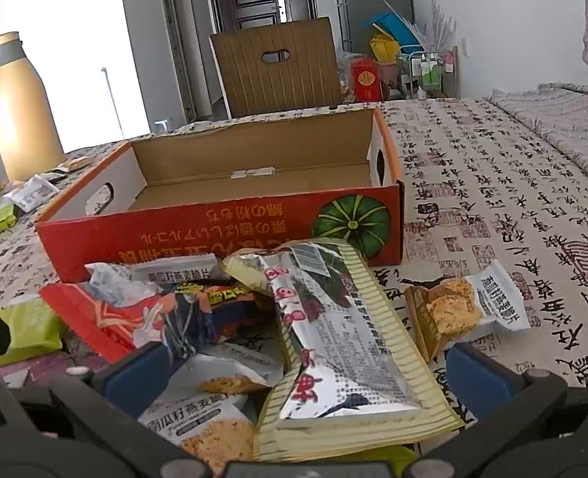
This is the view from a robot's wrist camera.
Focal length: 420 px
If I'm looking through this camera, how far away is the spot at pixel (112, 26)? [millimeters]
Estimated at 2451 mm.
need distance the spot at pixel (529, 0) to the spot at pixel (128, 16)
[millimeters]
My estimate is 2497 mm.
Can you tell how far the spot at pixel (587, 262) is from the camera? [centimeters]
Roughly 28.0 cm.
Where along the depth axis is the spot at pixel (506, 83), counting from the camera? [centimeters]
Roughly 135.0 cm from the viewpoint.
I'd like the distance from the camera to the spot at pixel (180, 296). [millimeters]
The camera is 206 mm from the spot at pixel (180, 296).
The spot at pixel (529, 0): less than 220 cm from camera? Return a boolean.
true
